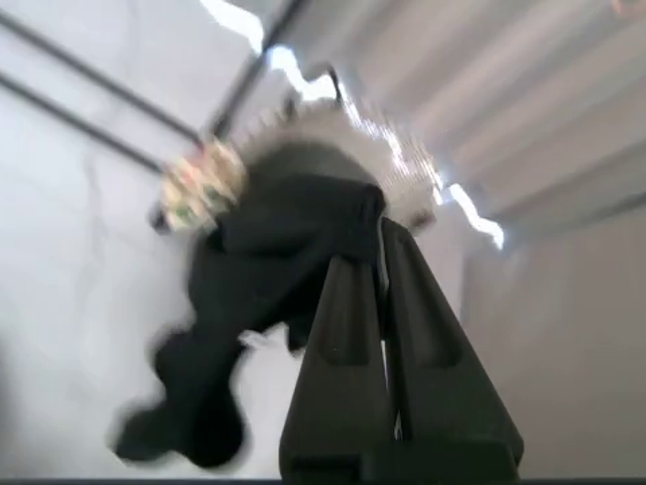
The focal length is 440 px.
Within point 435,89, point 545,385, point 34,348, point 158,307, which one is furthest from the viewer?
point 435,89

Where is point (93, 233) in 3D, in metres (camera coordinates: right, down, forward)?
(-0.501, -0.019, 0.962)

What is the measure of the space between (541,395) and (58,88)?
1.434m

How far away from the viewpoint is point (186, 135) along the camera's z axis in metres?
1.160

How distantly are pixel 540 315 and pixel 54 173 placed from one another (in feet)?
4.389

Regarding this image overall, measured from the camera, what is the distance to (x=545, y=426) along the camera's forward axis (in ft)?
3.593

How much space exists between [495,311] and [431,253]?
291 mm

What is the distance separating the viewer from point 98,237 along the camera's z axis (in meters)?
0.965

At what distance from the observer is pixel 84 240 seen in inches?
37.28

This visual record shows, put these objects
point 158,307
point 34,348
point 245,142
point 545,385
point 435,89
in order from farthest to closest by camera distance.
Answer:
point 435,89, point 545,385, point 158,307, point 34,348, point 245,142

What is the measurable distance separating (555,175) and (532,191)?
10.3 cm

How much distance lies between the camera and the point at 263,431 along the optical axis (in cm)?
100.7

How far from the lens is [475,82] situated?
50.47 inches

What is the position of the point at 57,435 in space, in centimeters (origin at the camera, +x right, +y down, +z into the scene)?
(-49.2, 35.8, 81.2)

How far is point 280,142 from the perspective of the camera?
909 millimetres

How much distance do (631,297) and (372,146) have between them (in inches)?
31.70

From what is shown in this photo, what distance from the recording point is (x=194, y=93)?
3.999ft

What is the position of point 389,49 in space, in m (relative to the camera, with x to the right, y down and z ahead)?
(0.199, -0.576, 1.290)

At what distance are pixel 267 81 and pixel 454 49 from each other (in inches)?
22.37

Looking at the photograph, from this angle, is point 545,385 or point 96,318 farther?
point 545,385

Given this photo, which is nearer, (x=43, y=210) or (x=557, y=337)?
(x=43, y=210)

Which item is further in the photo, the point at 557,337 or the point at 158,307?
the point at 557,337

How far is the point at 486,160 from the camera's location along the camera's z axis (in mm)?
1482
